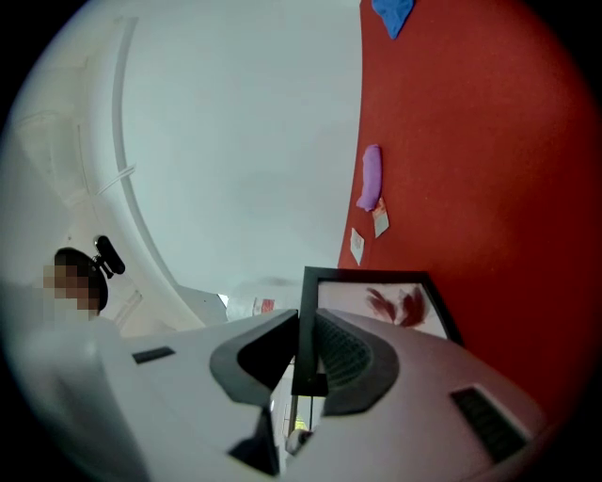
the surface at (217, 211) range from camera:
0.627 m
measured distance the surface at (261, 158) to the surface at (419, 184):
0.519 m
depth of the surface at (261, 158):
0.487 m
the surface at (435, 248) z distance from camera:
0.136 m
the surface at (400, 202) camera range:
0.212 m
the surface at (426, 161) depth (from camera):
0.140 m
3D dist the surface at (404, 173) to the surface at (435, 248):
0.132 m
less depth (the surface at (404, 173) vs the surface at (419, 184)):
the surface at (419, 184)
